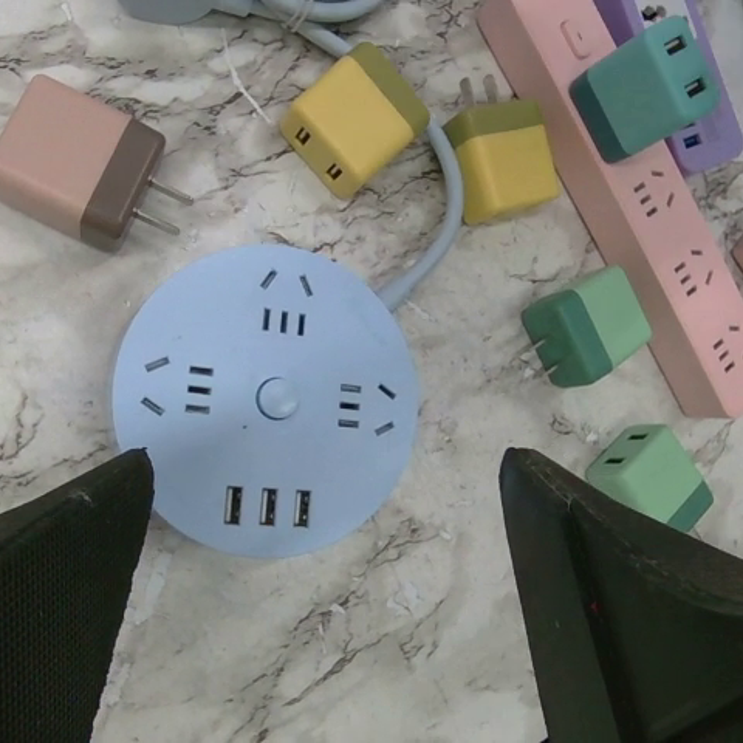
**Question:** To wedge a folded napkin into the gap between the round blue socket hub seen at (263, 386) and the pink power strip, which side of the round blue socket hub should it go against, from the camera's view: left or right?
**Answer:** Right.

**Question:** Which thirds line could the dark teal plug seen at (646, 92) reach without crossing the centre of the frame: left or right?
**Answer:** Right.

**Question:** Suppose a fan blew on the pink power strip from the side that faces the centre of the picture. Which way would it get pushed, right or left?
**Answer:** Right.

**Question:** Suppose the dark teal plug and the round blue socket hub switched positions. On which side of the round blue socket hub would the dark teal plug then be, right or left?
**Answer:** Left.

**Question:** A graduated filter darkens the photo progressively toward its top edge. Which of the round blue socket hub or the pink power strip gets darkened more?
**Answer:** The pink power strip.

